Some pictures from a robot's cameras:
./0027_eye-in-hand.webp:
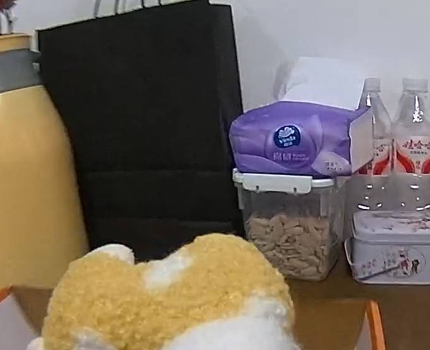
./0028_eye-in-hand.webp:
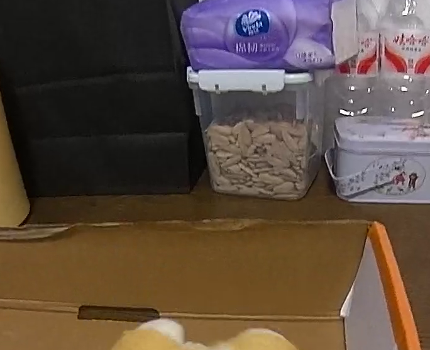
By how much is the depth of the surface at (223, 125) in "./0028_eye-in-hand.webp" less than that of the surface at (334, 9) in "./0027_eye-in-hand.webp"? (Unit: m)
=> 0.134 meters.
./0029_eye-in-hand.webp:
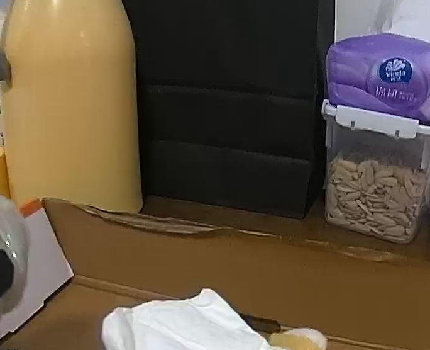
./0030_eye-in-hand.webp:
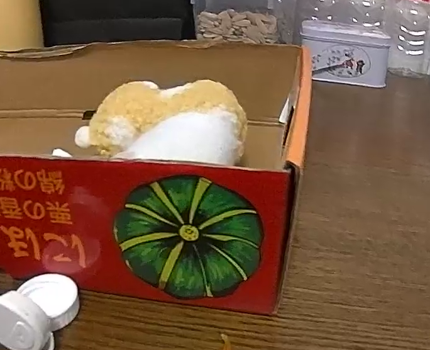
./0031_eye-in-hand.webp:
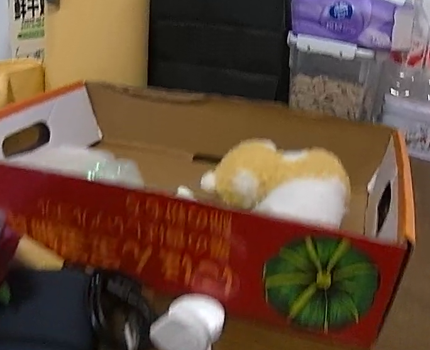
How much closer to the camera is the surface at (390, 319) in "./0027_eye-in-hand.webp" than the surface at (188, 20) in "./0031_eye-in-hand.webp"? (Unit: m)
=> 0.221 meters.
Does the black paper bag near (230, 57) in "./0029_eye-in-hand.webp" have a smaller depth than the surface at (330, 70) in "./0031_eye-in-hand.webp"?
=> Yes.
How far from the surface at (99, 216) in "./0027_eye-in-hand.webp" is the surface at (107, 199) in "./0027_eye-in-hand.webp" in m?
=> Roughly 0.028 meters.
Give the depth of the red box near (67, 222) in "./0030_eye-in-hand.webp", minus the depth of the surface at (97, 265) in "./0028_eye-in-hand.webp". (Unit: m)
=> -0.101 meters.
